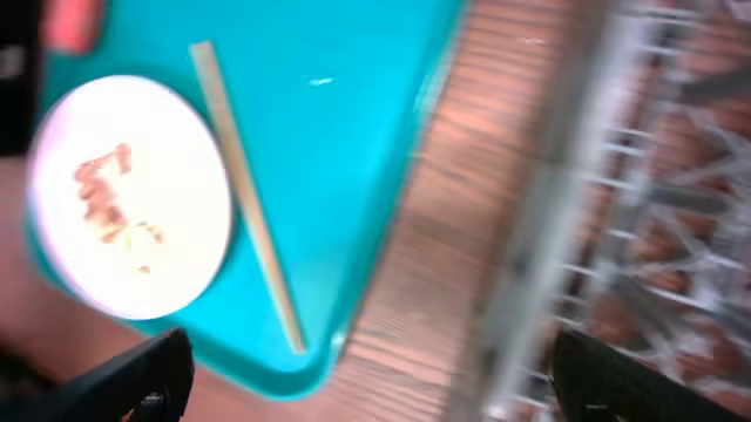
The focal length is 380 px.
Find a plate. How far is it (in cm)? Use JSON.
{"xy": [129, 192], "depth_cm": 29.3}
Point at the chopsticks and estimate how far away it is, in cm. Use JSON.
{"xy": [245, 192], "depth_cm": 28.0}
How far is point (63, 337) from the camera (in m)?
0.361
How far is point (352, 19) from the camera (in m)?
0.246
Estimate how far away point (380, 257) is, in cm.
26.5
